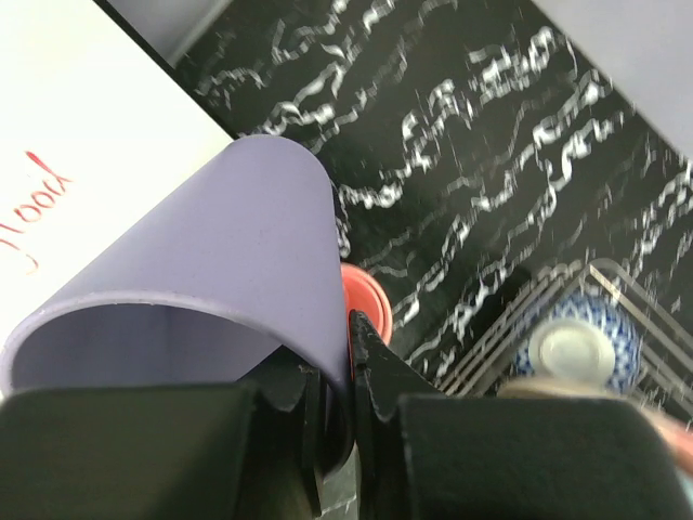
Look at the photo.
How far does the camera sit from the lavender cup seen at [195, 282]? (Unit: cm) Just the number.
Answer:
8.5
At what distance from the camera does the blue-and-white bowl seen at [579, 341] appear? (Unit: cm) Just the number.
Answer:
36.5
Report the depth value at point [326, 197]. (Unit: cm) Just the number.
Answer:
17.3
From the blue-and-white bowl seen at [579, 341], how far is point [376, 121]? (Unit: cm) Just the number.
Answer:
28.5
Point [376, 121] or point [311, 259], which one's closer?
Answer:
point [311, 259]
